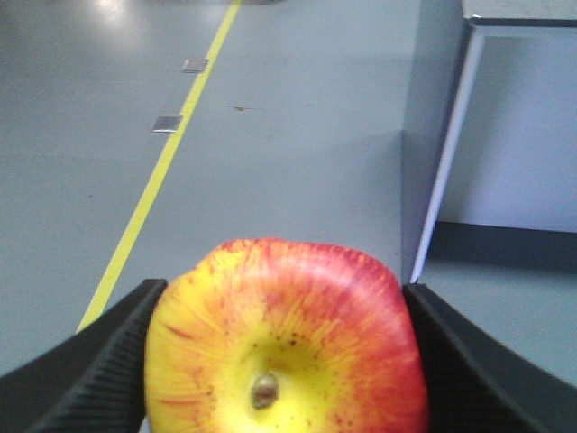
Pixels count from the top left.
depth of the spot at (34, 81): 2.31 metres.
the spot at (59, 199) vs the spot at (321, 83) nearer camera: The spot at (59, 199).
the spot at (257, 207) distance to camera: 1.64 metres.
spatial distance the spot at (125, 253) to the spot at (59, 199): 0.42 metres.
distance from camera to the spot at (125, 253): 1.57 metres.
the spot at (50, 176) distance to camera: 1.85 metres.
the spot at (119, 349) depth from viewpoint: 0.09 metres.
